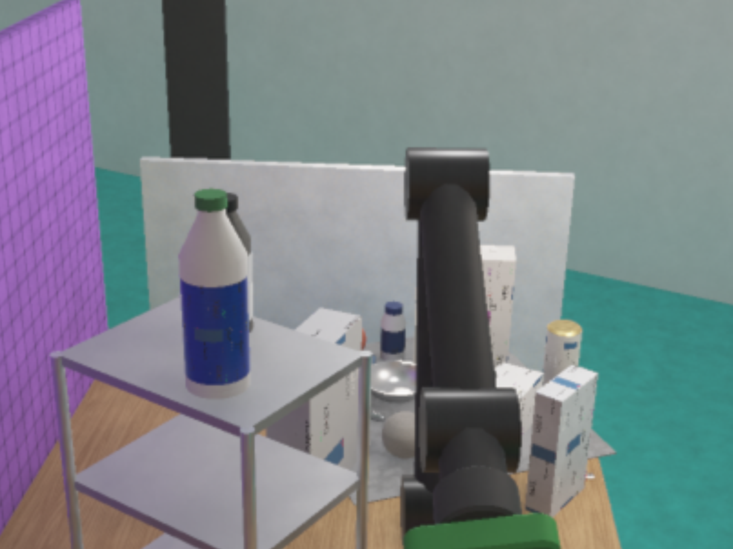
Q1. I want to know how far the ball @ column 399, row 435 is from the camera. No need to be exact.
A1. ~1.5 metres

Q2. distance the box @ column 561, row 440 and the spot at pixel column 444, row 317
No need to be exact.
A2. ~0.5 metres

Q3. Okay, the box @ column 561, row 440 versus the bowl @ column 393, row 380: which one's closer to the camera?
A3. the box

